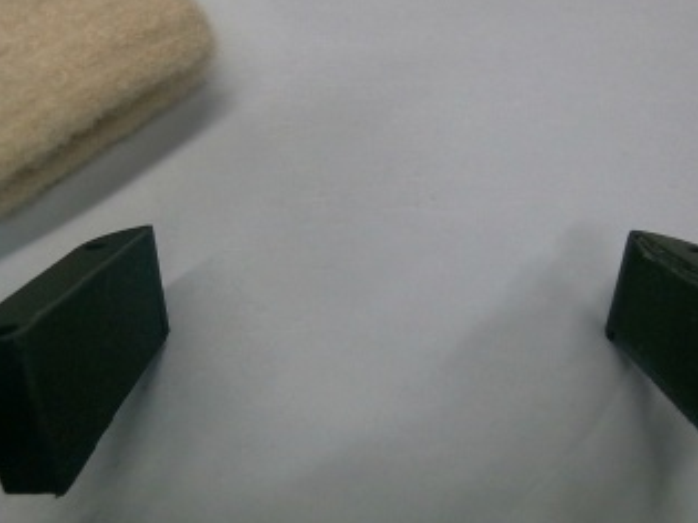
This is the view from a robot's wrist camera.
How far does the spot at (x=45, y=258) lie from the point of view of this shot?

Roughly 0.105 m.

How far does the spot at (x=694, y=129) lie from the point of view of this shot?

Roughly 0.122 m.

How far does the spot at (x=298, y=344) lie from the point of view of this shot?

Roughly 0.098 m.

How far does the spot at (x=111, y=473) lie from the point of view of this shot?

Roughly 0.088 m.

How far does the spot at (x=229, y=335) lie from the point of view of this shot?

Roughly 0.098 m.

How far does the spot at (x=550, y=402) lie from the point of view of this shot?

Roughly 0.093 m.

